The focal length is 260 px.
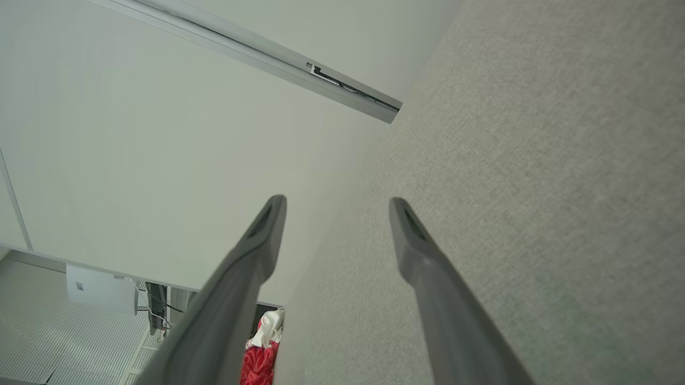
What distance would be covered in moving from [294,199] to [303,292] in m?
0.375

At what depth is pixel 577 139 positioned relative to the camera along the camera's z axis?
0.431ft

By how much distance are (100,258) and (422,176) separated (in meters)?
1.326

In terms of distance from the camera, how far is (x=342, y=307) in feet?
1.053

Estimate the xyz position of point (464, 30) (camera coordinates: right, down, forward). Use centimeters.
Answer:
(13.4, -17.2, 27.8)

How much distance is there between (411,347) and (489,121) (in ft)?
0.589

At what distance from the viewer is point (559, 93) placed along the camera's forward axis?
0.148 m

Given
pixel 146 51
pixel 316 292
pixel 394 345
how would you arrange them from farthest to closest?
pixel 146 51 > pixel 316 292 > pixel 394 345

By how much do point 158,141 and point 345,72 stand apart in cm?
55.0

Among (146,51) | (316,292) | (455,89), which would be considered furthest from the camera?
(146,51)

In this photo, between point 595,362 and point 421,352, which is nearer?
point 595,362

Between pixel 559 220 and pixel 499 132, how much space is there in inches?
3.00

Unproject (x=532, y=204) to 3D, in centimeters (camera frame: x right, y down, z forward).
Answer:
(10.8, 0.9, 14.4)

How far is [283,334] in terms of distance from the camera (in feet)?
1.869

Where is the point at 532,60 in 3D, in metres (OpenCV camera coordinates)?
(0.131, -0.088, 0.173)

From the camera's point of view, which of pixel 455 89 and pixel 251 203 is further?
pixel 251 203

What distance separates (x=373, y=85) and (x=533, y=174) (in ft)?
1.805

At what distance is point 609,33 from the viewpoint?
130mm

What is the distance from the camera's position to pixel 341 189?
2.718 feet

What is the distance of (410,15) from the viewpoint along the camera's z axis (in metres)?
0.548

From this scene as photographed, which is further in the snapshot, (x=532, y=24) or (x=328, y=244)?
(x=328, y=244)

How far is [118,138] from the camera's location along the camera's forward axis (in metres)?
0.709

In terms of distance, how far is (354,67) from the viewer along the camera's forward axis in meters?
0.613
